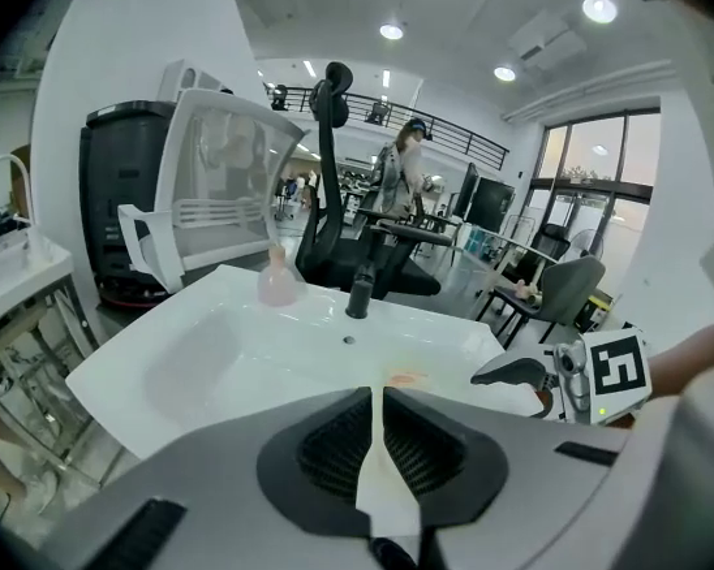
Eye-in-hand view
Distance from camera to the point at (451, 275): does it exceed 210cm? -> yes
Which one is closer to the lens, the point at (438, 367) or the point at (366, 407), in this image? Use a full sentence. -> Between the point at (438, 367) and the point at (366, 407), the lens is nearest to the point at (366, 407).
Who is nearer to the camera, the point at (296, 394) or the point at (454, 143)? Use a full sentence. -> Between the point at (454, 143) and the point at (296, 394), the nearer to the camera turns out to be the point at (296, 394).
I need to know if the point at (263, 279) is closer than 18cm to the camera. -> no
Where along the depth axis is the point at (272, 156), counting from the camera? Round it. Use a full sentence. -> The z-distance from the camera to the point at (272, 156) is 62cm.
